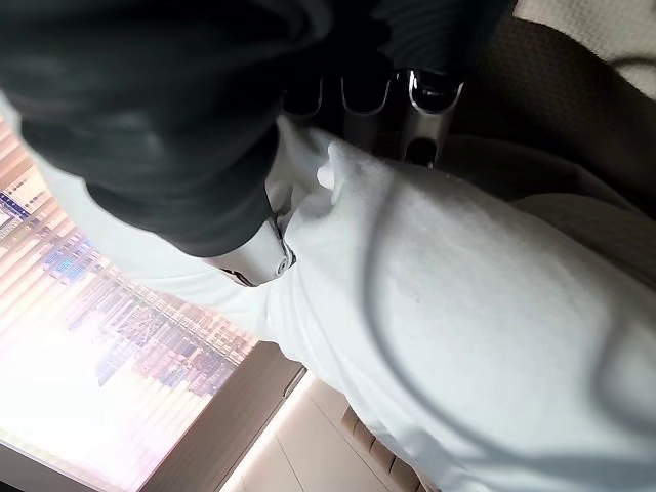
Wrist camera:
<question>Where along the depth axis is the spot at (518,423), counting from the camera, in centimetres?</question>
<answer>I'd estimate 8.6 cm.</answer>
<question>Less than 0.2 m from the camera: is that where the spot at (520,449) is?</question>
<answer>Yes</answer>
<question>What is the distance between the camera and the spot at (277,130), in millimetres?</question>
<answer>The depth is 78 mm.</answer>
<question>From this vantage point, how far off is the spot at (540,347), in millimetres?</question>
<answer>82 mm.</answer>
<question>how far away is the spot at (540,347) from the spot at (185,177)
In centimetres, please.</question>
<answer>~9.4 cm</answer>
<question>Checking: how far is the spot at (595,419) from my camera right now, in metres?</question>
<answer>About 0.079 m.</answer>
